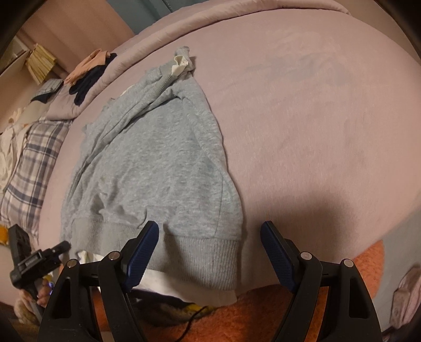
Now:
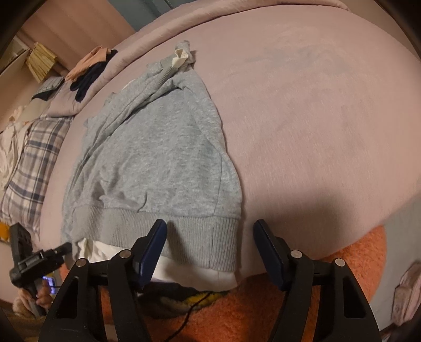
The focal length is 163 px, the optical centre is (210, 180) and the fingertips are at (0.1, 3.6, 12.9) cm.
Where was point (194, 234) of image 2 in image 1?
[195, 254]
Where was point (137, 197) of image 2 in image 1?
[136, 212]
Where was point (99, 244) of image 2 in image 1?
[99, 257]
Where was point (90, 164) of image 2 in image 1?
[89, 173]
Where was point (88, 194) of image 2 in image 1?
[87, 207]
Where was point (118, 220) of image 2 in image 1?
[118, 236]
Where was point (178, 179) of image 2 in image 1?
[178, 197]
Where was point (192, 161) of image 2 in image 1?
[192, 179]
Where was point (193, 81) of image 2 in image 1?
[192, 92]
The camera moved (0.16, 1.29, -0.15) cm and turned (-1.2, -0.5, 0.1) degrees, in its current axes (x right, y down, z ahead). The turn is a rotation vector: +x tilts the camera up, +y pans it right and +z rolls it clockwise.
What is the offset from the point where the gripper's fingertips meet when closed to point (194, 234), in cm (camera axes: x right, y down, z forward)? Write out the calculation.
Same point in image 1: (195, 254)
Lens distortion: too large to triangulate
Depth by eye ≈ 11.2 cm
Right of the camera = (x - centre x) · depth / focal length = (194 - 210) · 11.2 / 163 = -1.1 cm
Down from the camera = (y - centre y) · depth / focal length = (234 - 180) · 11.2 / 163 = 3.7 cm
From the fingertips = (right, down, depth) - fingertips = (-1.1, 3.7, 11.2) - (0.1, 3.6, 12.9) = (-1.2, 0.1, -1.7) cm
Between the fingers? yes
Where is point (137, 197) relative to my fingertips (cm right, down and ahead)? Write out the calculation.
Same point in image 1: (136, 212)
Lens distortion: too large to triangulate
Depth by eye ≈ 15.6 cm
Right of the camera ≈ -7.6 cm
Down from the camera ≈ 1.8 cm
From the fingertips = (right, down, depth) - fingertips = (-7.6, 1.8, 15.6) - (0.1, 3.6, 12.9) = (-7.7, -1.8, 2.7) cm
Between the fingers? no
